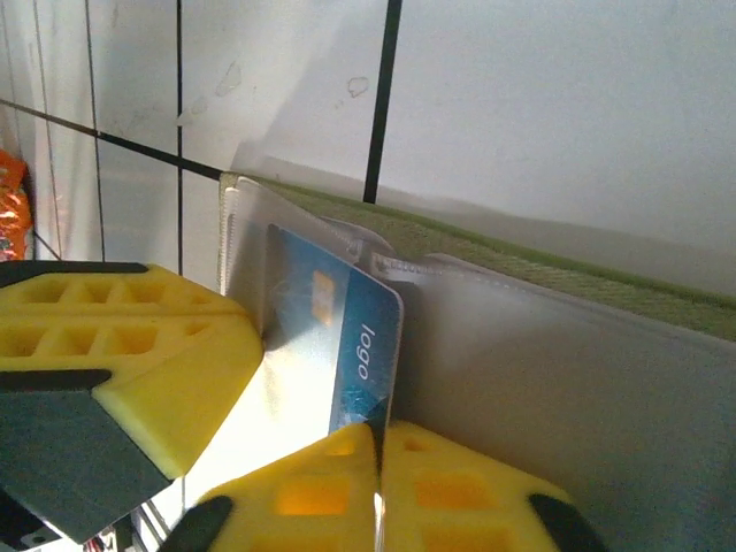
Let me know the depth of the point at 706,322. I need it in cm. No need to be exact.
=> about 6 cm
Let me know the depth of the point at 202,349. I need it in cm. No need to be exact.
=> about 11 cm
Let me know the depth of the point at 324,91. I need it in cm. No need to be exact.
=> about 11 cm
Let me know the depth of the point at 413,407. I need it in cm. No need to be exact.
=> about 10 cm
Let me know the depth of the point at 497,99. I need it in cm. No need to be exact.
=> about 8 cm
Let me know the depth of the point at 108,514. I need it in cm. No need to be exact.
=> about 11 cm
